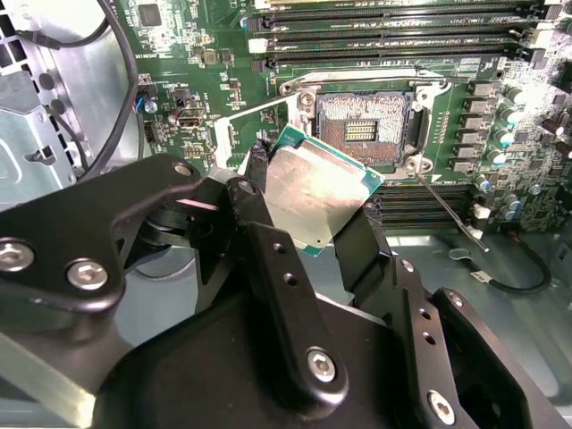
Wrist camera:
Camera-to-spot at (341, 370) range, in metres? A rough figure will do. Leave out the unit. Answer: 0.06
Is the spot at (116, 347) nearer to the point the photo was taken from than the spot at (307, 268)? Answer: Yes
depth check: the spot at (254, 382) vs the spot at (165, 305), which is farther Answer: spot at (165, 305)
